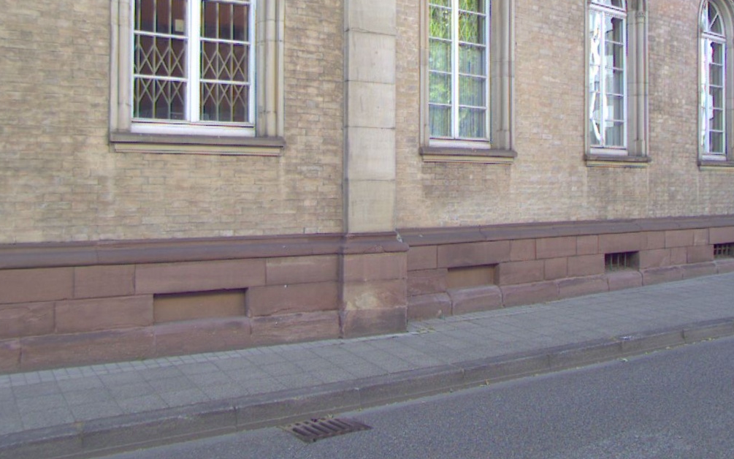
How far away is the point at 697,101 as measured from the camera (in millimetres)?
12131

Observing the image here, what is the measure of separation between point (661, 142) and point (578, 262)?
8.91ft

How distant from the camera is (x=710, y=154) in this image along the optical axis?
12.1 meters

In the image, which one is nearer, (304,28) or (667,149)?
(304,28)

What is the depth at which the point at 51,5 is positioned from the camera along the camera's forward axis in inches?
216

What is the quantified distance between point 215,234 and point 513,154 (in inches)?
162

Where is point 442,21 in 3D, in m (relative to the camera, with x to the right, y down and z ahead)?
(0.90, -2.40, 8.48)

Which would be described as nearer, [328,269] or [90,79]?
[90,79]

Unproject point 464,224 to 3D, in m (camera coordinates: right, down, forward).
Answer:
(1.12, -0.06, 8.36)

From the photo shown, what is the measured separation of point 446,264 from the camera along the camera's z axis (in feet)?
27.0

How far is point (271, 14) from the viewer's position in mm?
6460

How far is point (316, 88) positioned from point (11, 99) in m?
2.64

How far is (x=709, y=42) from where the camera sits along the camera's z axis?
493 inches

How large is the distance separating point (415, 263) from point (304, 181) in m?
1.72

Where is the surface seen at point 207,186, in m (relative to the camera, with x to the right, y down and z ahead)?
(-1.40, -0.36, 6.28)

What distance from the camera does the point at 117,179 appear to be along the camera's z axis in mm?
5896

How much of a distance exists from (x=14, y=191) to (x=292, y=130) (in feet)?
8.00

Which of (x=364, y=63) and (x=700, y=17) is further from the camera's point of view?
(x=700, y=17)

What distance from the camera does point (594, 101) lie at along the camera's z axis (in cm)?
1025

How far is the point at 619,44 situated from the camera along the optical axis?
34.7ft

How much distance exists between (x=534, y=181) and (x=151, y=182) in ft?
16.5

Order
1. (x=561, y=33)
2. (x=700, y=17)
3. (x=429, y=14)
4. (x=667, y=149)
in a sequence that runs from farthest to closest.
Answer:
(x=700, y=17)
(x=667, y=149)
(x=561, y=33)
(x=429, y=14)

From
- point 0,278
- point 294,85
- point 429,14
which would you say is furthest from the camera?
point 429,14
